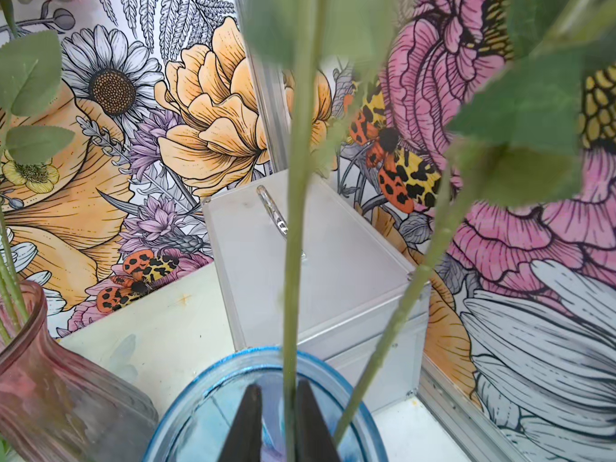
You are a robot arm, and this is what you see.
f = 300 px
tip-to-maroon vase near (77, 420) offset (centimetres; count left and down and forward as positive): (17.3, 17.2, 9.8)
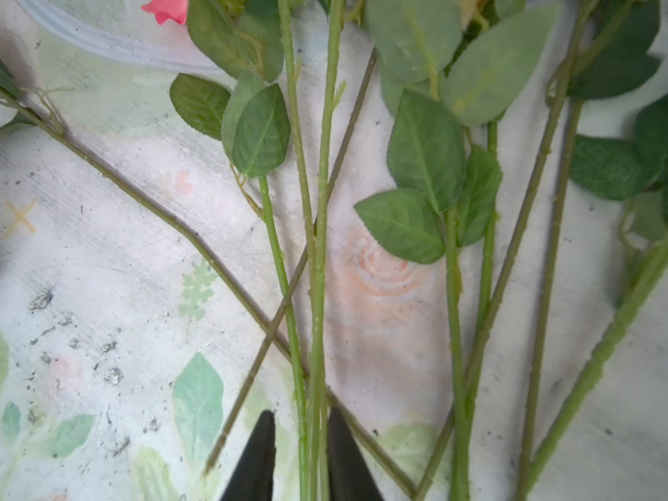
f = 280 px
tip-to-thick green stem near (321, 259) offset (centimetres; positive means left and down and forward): (-1.1, -1.8, 7.8)
